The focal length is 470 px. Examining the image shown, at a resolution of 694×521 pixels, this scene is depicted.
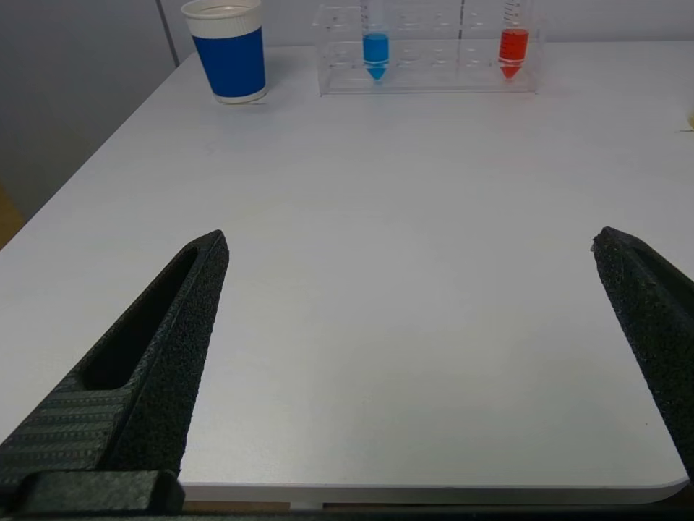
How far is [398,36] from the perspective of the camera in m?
0.64

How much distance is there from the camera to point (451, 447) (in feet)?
0.69

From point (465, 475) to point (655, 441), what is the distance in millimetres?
90

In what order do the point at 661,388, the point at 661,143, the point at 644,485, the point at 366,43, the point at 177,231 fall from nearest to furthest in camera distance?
the point at 661,388 < the point at 644,485 < the point at 177,231 < the point at 661,143 < the point at 366,43

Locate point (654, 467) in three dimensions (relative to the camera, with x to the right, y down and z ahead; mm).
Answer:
(136, 91, 196)

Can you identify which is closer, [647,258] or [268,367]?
[647,258]

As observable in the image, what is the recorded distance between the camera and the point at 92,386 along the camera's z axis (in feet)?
0.26

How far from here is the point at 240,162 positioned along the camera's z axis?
41.9cm

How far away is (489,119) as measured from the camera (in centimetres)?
44.9

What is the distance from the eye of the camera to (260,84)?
50.7cm

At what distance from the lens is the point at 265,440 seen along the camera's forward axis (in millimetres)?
223

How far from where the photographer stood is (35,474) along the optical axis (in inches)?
2.51

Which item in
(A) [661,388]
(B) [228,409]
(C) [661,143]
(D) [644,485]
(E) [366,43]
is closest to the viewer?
(A) [661,388]

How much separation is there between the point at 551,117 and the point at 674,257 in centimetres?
21.0

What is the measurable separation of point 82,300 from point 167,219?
0.284ft

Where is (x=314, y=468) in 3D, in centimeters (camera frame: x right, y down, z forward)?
(-1.4, 9.3, 21.0)

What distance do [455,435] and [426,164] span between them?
243mm

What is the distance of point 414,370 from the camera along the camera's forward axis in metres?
0.24

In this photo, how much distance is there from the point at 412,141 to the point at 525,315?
0.716 feet

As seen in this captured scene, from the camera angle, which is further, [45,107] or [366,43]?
[45,107]

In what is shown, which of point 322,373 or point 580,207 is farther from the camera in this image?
point 580,207

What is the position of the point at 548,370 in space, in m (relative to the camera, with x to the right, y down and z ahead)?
(0.105, 0.057, 0.237)

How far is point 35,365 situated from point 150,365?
239mm
